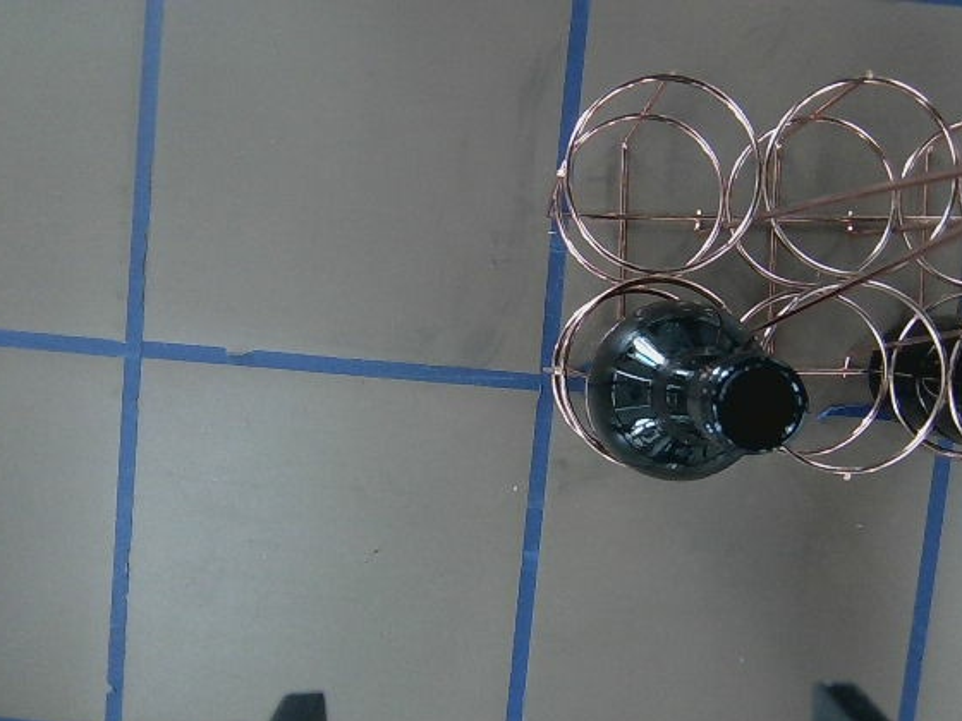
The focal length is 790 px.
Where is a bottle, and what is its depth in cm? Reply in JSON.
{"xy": [675, 347], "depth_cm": 29.4}
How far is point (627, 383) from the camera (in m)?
0.300
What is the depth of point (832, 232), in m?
0.460
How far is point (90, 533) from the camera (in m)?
0.475
